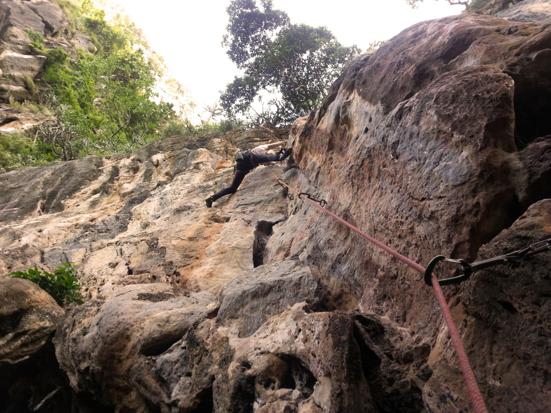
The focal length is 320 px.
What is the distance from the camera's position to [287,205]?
238 inches

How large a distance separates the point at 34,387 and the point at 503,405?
17.1ft

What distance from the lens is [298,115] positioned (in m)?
13.7

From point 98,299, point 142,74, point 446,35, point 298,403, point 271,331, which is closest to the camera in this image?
point 298,403

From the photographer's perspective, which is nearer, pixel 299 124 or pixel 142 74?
pixel 299 124

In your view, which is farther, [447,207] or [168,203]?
[168,203]

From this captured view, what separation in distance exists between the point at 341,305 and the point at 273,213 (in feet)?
11.2

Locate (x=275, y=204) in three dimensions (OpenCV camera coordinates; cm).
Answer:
(1, -4, 633)

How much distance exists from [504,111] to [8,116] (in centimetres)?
1873

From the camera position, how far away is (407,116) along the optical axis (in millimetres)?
2959

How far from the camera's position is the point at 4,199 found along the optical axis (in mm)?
8570

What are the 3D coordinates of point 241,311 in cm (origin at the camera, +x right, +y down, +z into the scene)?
(-33, 101, 307)

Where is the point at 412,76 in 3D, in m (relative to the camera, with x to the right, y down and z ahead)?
(1.51, -1.44, 3.50)

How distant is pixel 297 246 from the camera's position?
159 inches

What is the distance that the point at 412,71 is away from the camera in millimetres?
3514

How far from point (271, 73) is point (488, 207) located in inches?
544

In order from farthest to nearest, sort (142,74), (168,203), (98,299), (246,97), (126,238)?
(142,74) > (246,97) > (168,203) > (126,238) > (98,299)

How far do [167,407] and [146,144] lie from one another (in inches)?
429

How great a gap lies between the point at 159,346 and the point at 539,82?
4.15 metres

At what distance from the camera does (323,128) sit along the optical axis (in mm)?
5508

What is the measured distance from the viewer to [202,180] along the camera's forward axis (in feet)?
26.7

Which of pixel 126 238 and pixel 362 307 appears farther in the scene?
pixel 126 238

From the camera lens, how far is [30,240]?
658 cm
